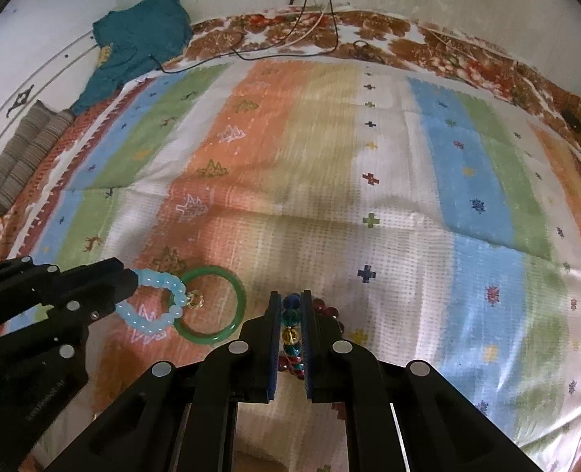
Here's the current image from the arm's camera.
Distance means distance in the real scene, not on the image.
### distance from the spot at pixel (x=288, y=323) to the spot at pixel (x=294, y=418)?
approx. 4.2 inches

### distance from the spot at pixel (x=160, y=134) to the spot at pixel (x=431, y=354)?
approx. 18.1 inches

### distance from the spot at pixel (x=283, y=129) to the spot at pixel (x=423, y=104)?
approx. 10.0 inches

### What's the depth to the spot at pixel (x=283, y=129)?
approx. 12.4 inches

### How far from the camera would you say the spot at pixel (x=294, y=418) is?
approx. 6.2 inches

